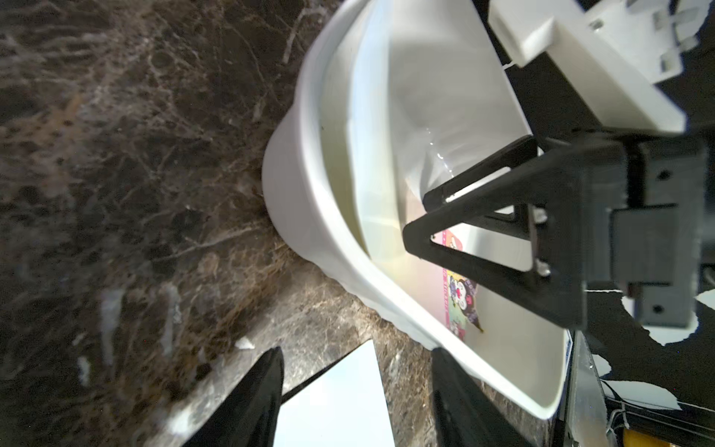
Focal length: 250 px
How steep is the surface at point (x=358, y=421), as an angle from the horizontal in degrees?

1

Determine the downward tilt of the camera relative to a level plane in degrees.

50

